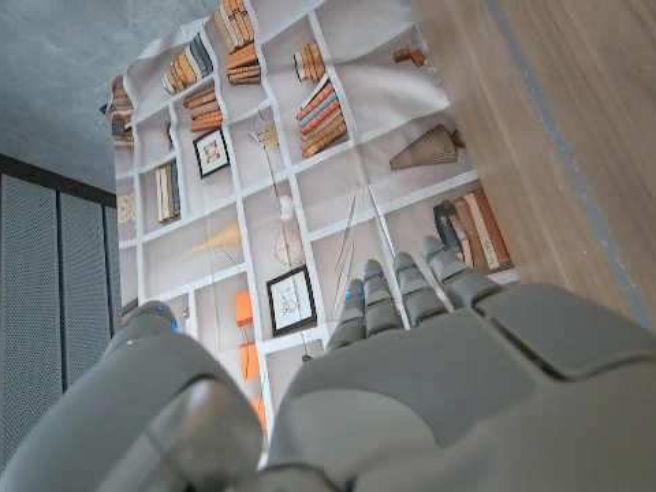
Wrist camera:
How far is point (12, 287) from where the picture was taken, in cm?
118.9 cm

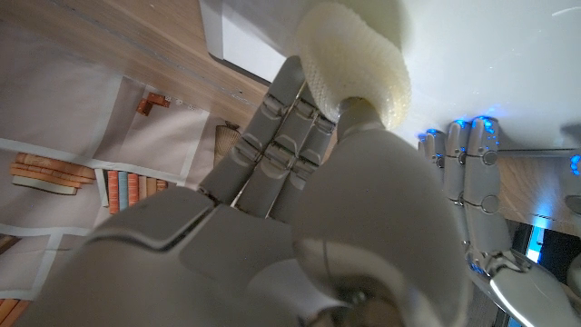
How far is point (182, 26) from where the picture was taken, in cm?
18.7 cm

